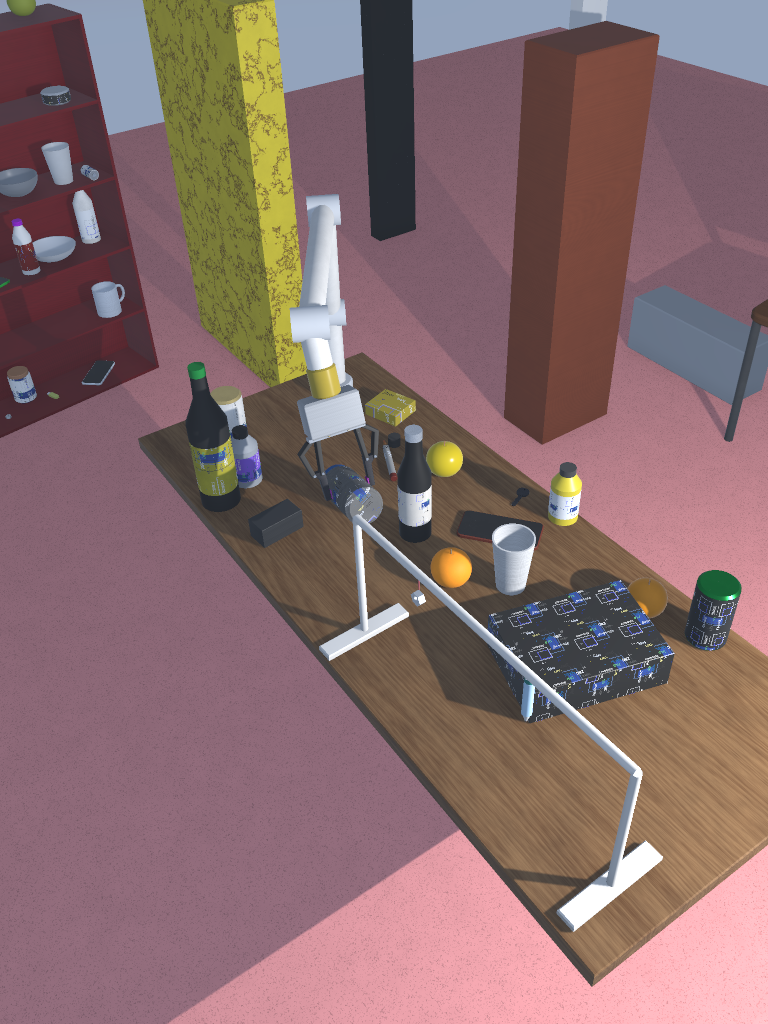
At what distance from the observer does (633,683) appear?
1.440 meters

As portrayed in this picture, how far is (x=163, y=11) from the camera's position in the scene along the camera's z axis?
2914mm

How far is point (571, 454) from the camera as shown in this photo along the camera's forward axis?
305.0cm

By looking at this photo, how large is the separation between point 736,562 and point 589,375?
76.7 cm

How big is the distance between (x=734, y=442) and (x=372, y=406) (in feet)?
5.100

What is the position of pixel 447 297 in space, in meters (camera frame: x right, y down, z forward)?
(0.259, -0.874, 3.877)

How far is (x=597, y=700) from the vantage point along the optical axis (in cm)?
143.8

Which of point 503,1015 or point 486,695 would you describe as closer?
point 486,695

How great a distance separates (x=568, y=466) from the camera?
5.586 feet

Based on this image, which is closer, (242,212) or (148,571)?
(148,571)

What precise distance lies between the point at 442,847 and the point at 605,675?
80.6 centimetres

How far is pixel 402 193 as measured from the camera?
13.869 feet

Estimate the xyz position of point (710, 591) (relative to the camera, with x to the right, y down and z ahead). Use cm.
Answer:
(49.6, 12.1, 144.7)

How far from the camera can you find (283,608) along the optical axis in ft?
5.318

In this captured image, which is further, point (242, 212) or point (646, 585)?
point (242, 212)

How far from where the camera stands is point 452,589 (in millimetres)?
1641

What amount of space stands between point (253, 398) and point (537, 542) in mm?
760
